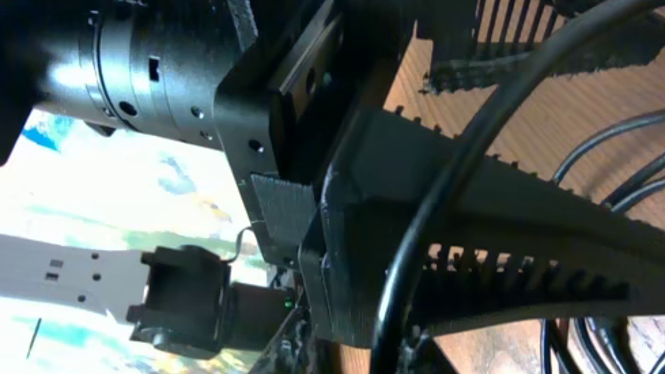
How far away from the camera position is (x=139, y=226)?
100.8cm

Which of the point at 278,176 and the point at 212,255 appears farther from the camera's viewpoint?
the point at 212,255

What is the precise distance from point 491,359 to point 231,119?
0.697ft

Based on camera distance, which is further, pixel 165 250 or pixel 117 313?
pixel 165 250

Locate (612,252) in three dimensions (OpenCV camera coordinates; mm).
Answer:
(55, 13, 85)

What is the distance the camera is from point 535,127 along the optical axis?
0.825ft

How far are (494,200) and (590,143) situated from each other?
16.7 centimetres

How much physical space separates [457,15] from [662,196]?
0.118 meters

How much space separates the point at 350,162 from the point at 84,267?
34.1 cm

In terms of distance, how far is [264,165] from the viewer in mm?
91

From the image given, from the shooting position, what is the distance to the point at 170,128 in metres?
0.134

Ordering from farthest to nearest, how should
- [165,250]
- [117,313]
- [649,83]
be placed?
1. [165,250]
2. [117,313]
3. [649,83]

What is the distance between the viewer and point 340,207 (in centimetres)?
7.4

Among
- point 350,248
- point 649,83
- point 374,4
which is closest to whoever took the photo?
point 350,248

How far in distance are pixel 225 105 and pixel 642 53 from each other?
12.9 centimetres

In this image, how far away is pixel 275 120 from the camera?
0.291 ft

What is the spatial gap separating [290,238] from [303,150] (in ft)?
0.073

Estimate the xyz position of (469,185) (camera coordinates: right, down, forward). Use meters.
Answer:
(0.025, 0.000, 0.079)

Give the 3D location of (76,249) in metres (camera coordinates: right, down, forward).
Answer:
(-0.202, 0.049, 0.350)

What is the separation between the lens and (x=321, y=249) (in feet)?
0.286

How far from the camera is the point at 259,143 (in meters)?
0.090

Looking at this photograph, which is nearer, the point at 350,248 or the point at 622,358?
the point at 350,248

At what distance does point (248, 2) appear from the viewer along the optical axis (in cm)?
9.5
